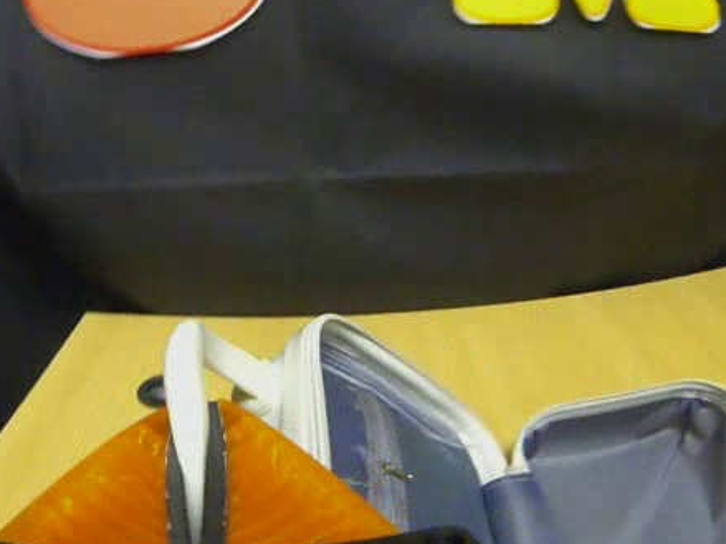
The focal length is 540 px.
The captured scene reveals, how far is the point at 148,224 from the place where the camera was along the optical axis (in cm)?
52.0

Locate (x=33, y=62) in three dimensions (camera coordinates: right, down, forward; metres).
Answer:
(-0.323, -0.237, 0.415)

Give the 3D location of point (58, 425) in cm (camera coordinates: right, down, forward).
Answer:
(-24.8, 16.4, 38.9)

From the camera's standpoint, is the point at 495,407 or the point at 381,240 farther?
the point at 381,240

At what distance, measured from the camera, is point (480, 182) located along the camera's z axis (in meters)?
0.542

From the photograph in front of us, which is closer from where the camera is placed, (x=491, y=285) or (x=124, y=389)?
(x=124, y=389)

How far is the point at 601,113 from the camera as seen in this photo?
20.37 inches

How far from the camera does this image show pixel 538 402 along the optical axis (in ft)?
1.559

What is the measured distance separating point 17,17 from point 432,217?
498mm

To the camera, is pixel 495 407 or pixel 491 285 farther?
pixel 491 285

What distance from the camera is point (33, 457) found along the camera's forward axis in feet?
1.146

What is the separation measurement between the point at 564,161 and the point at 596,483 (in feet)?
1.194

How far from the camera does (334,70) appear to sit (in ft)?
1.537

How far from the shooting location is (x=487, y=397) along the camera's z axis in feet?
1.577

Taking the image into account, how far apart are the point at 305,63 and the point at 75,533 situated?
47.5 cm

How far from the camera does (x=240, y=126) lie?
1.585ft

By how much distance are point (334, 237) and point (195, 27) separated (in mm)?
279

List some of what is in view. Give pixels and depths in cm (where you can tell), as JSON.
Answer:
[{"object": "open suitcase", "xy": [635, 508]}, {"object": "thin white suitcase handle", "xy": [182, 369], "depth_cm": 13.2}]
